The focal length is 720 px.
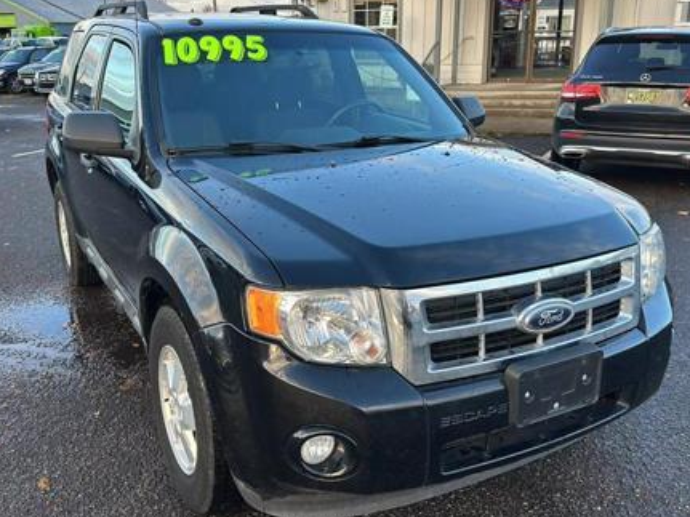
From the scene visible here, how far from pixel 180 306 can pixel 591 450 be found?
6.08 ft

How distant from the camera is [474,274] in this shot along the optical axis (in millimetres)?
2126

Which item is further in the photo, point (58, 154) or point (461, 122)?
point (58, 154)

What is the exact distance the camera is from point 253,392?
211cm

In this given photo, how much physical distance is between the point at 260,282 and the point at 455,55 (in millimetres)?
15584

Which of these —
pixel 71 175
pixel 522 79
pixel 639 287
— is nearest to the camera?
pixel 639 287

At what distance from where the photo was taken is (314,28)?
3752mm

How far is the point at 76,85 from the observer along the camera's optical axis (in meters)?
4.55

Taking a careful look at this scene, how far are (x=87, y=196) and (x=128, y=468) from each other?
1.71 metres

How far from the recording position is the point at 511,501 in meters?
2.74

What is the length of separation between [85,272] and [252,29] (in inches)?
93.3

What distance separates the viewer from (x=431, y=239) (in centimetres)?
218

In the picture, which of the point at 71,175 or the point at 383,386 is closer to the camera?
the point at 383,386

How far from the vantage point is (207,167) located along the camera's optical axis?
288 cm

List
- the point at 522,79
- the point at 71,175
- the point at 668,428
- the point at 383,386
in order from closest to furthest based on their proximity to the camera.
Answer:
the point at 383,386, the point at 668,428, the point at 71,175, the point at 522,79

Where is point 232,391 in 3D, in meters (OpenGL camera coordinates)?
(-0.34, -0.40, -2.15)

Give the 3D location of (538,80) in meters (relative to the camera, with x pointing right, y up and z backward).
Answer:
(4.46, 4.09, -16.46)

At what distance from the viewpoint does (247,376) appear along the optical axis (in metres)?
2.11

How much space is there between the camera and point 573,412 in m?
2.34

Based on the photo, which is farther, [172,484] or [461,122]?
[461,122]

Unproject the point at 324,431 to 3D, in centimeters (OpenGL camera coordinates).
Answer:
(-6, -50, -206)

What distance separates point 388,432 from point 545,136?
1052 cm

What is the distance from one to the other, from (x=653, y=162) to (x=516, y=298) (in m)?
5.67
